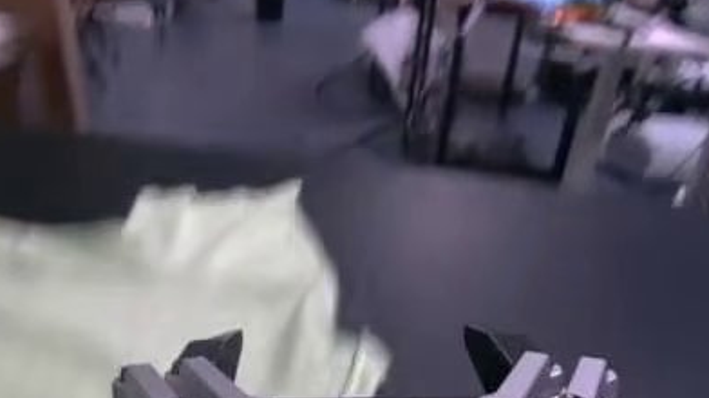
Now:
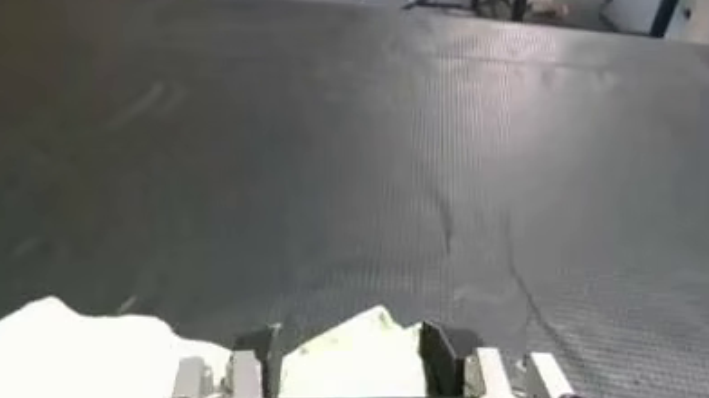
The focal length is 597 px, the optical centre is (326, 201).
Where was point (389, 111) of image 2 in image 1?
[317, 229]
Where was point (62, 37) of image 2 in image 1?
[97, 182]
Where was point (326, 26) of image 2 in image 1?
[276, 174]
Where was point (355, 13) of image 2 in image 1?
[296, 165]
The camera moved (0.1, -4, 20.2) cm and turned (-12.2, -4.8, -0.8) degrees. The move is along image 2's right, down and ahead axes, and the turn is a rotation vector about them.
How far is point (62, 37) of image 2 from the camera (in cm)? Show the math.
Match in image 1: (97, 182)
Lens distortion: small
With the camera's turn undone = (97, 182) rotated by (12.2, 4.8, 0.8) degrees = (148, 51)
Parallax in x = 148 - 62 = 86 px
Pixels from centre = 148 - 326 = -178 px
Depth = (focal length × move right - pixels from centre × move ahead) / parallax = (597 × 0.1 - (-178) × 20.2) / 86 = (59.7 - (-3595.6)) / 86 = 3655.3 / 86 = 42.5 cm
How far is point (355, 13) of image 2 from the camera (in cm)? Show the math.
Match in image 1: (296, 165)
Lens distortion: small
With the camera's turn undone = (296, 165) rotated by (12.2, 4.8, 0.8) degrees = (347, 34)
Parallax in y = 34 - 13 = 21 px
Pixels from centre = 34 - 201 = -167 px
Depth = (focal length × move down - pixels from centre × move ahead) / parallax = (597 × (-4) - (-167) × 20.2) / 21 = (-2388 - (-3373.4)) / 21 = 985.4 / 21 = 46.9 cm
